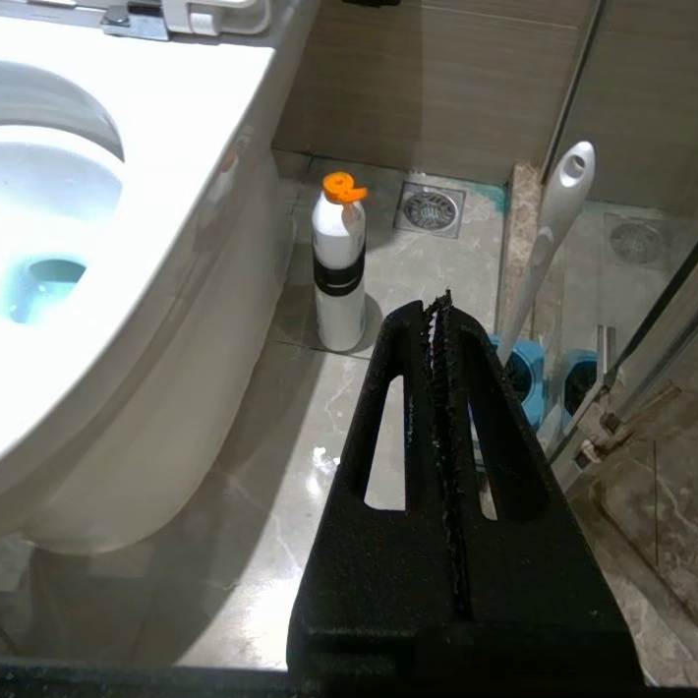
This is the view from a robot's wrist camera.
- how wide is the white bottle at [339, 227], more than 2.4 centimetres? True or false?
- True
